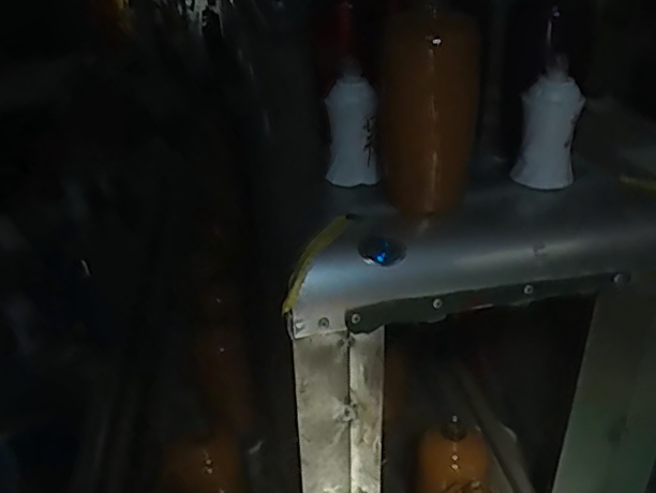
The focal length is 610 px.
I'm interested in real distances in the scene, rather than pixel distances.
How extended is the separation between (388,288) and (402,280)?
1.4 cm

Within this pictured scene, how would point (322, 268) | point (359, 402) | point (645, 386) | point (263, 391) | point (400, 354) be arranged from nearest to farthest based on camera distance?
point (322, 268) < point (359, 402) < point (645, 386) < point (400, 354) < point (263, 391)

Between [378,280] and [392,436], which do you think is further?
[392,436]

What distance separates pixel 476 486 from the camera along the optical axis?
606 mm

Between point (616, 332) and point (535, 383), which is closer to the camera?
point (616, 332)

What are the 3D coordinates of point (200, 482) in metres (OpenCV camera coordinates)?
(-0.143, 0.265, 0.686)

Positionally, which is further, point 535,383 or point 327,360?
point 535,383

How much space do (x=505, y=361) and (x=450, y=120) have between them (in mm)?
489

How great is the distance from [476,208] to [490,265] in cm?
7.1

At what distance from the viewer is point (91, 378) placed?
115.5 cm

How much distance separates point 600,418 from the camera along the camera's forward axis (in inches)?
26.41

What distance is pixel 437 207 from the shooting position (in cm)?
57.2

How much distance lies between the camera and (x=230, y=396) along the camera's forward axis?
3.300ft

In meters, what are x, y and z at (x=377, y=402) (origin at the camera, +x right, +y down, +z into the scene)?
(0.047, 0.148, 0.580)

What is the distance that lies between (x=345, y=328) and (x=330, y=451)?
0.487 feet

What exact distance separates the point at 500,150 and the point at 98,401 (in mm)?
909

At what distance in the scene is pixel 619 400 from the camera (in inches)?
25.95

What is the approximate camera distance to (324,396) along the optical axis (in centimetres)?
56.7

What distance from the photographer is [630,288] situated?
0.572m

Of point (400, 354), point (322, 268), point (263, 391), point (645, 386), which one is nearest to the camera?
point (322, 268)

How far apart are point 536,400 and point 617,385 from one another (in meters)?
0.293

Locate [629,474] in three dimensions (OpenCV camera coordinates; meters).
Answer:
(0.354, 0.267, 0.717)

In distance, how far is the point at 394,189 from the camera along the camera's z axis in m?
0.593
